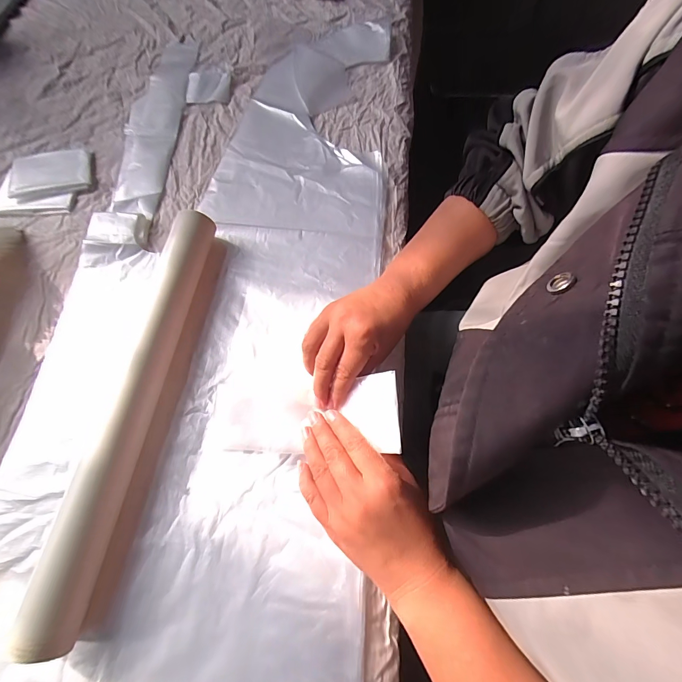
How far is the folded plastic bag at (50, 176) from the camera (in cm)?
41.1
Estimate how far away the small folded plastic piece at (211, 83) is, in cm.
48.1
